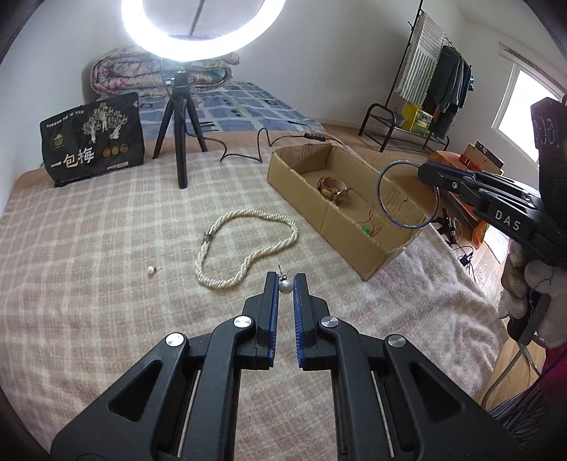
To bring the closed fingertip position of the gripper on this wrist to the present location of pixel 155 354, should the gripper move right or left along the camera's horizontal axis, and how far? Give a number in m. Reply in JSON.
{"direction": "left", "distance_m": 0.043}

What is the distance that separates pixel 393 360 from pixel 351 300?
20.8 cm

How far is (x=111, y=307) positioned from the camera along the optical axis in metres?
0.170

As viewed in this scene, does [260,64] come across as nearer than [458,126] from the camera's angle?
Yes

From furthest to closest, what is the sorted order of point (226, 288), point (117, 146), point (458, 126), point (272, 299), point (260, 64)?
1. point (458, 126)
2. point (260, 64)
3. point (117, 146)
4. point (226, 288)
5. point (272, 299)

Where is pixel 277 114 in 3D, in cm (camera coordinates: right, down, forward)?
(-2.9, -43.5, 79.4)

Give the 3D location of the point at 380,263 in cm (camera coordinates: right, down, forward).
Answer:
(11.9, 4.9, 24.9)

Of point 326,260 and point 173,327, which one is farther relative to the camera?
point 326,260

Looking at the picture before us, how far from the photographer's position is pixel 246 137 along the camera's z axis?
1.700ft

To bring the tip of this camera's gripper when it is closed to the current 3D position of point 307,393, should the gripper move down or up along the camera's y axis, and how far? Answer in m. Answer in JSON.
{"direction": "down", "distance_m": 0.128}

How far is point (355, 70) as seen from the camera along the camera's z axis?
1549mm

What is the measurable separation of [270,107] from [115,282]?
0.893m

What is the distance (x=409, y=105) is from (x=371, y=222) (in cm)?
205.4

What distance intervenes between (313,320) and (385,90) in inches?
98.18

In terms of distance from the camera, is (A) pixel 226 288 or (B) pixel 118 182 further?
(B) pixel 118 182

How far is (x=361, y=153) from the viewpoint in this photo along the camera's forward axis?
1.544 metres

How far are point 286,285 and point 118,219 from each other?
0.284m

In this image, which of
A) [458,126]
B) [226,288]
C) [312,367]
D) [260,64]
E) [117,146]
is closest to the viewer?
[312,367]

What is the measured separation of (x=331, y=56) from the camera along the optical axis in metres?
1.389

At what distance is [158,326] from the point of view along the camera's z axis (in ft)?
0.577

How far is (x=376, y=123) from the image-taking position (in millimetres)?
2041

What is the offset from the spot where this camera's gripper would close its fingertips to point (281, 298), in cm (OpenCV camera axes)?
(-0.3, 4.9, 10.4)

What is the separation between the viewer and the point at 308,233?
31.9 centimetres

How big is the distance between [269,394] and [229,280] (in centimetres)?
13.1

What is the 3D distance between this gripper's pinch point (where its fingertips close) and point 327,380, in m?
0.138

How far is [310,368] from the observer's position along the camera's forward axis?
6.7 centimetres

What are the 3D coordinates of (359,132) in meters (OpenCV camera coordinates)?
(0.713, -0.863, 1.854)
